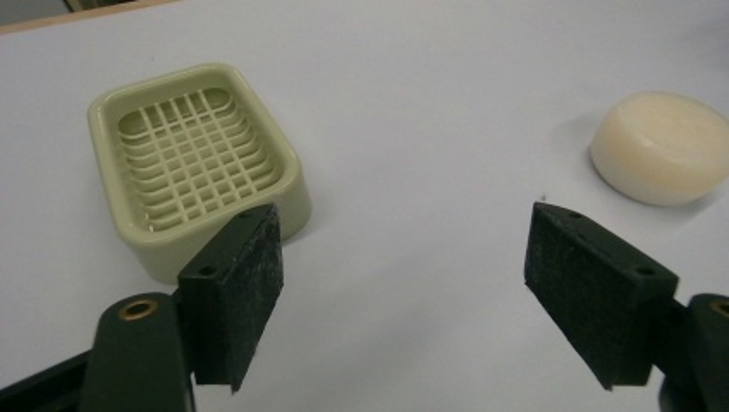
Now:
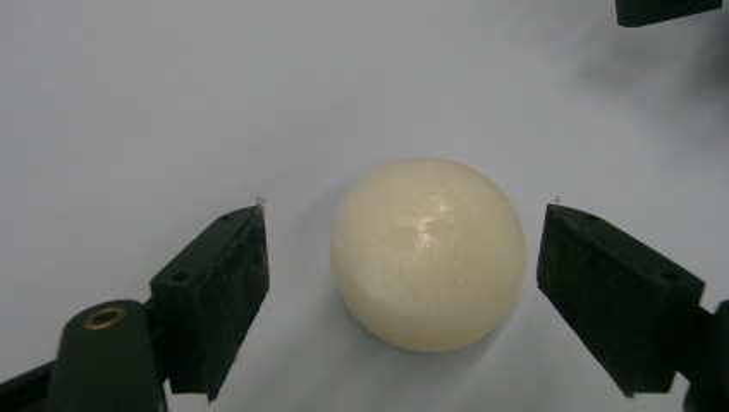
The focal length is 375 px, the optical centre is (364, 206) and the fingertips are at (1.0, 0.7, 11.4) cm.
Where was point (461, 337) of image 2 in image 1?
[700, 187]
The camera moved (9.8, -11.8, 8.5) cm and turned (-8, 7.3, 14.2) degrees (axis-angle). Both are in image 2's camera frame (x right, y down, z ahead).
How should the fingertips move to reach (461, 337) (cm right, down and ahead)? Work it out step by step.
In image 1: (700, 187)
Lens distortion: small
With the camera's turn undone = (700, 187) rotated by (8, -7.3, -14.2) degrees = (611, 67)
Parallax in y = 67 − 337 = -270 px
Pixels from centre = 67 − 206 = -139 px
Depth = (focal length × move down − pixels from centre × move ahead) ÷ parallax = (375 × (-11.8) − (-139) × 8.5) ÷ (-270) = (-4425 − (-1181.5)) ÷ (-270) = -3243.5 ÷ (-270) = 12.0 cm
Right of the camera = (x − centre x) × depth ÷ focal length = (461 − 364) × 12.0 ÷ 375 = 3.1 cm
Down from the camera = (y − centre y) × depth ÷ focal length = (337 − 206) × 12.0 ÷ 375 = 4.2 cm
Offset = (right, down, depth) − fingertips = (3.1, 4.2, 12.0) − (1.0, 0.7, 11.4) = (2.1, 3.5, 0.6) cm
If I closed now, would that point be between the fingertips? no
